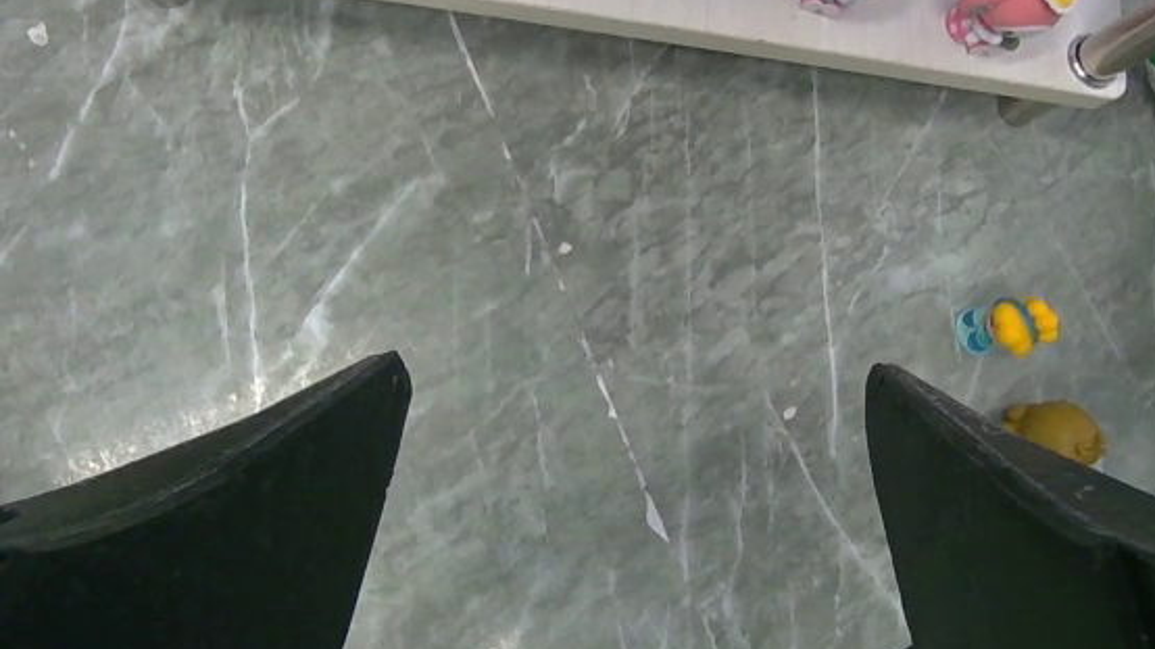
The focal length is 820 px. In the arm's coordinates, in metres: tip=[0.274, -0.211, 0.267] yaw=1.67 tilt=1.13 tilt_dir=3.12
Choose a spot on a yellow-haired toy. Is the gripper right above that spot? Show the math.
Yellow-haired toy: at (1016, 326)
Where the gripper would land: (514, 433)
Gap right in the image ≈ 0.242 m
Gap up in the image ≈ 0.056 m
Image right, in the arm's axes = (cos(yaw), sin(yaw)) = (cos(1.67), sin(1.67)) = (-0.099, 0.995)
Image up, in the arm's axes = (-sin(yaw), cos(yaw)) = (-0.995, -0.099)
Move = gap right × image right + gap up × image up = 0.242 × (-0.099, 0.995) + 0.056 × (-0.995, -0.099) = (-0.080, 0.235) m
New position = tip + move = (0.274, -0.211) + (-0.080, 0.235) = (0.194, 0.024) m
Length of the move = √((-0.080)² + 0.235²) = 0.248 m
Lined up (within 0.02 m)? 0.248 ≥ 0.02, so no
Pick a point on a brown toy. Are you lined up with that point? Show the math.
Brown toy: at (1058, 426)
Where the gripper would land: (514, 433)
Gap right in the image ≈ 0.266 m
Gap up in the image ≈ 0.008 m
Image right, in the arm's axes = (cos(yaw), sin(yaw)) = (cos(1.67), sin(1.67)) = (-0.099, 0.995)
Image up, in the arm's axes = (-sin(yaw), cos(yaw)) = (-0.995, -0.099)
Move = gap right × image right + gap up × image up = 0.266 × (-0.099, 0.995) + 0.008 × (-0.995, -0.099) = (-0.034, 0.264) m
New position = tip + move = (0.274, -0.211) + (-0.034, 0.264) = (0.240, 0.053) m
Length of the move = √((-0.034)² + 0.264²) = 0.266 m
Lined up (within 0.02 m)? 0.266 ≥ 0.02, so no
